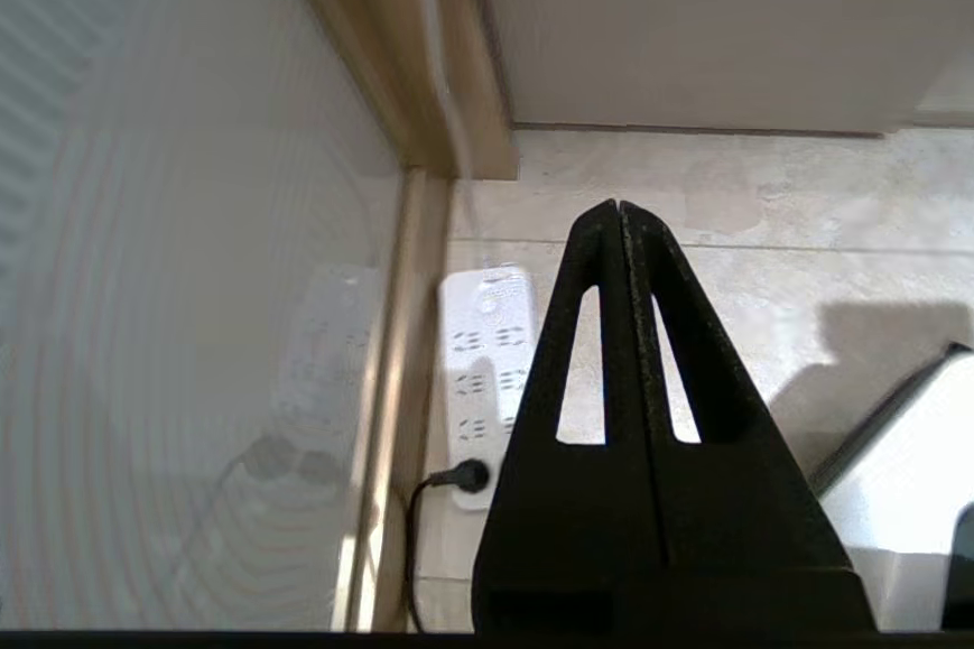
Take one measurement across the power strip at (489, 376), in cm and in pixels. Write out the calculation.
Real size ≈ 19.4 cm
Edges: (489, 269), (489, 466)
Apparent size = 466 − 269 = 197 px
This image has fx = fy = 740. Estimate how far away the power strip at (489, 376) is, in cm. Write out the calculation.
Distance = focal length × real size / apparent size = 740 × 19.4 / 197 = 72.9 cm
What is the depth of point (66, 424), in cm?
27.0
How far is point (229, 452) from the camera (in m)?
0.390
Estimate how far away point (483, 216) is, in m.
0.796
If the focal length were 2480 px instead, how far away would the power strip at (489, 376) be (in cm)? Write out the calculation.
Distance = focal length × real size / apparent size = 2480 × 19.4 / 197 = 244.2 cm
